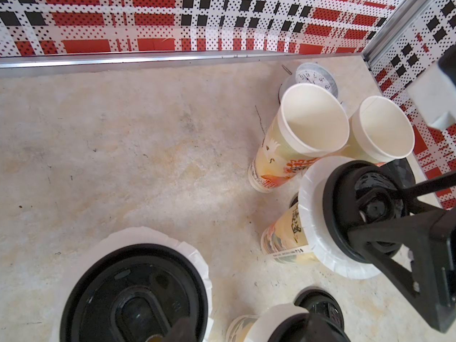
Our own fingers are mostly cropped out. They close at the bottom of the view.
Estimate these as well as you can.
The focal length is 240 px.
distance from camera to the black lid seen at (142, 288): 6 inches
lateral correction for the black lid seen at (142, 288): Left
